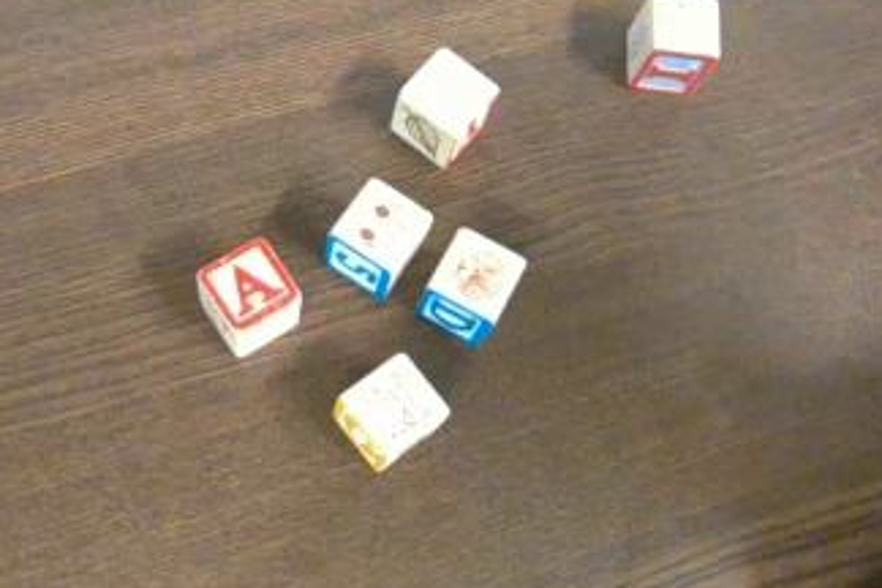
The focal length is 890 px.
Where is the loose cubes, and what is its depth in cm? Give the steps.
Location: (387, 406)
Endpoints: (363, 376), (415, 446)
Size in pixels = √((415 - 363)² + (446 - 376)²) = 87 px
True size ≈ 3.3 cm
Depth = focal length × true size / size in pixels = 890 × 3.3 / 87 = 33.8 cm
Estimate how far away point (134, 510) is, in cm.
34.4
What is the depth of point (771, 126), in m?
0.417
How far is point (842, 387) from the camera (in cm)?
38.2
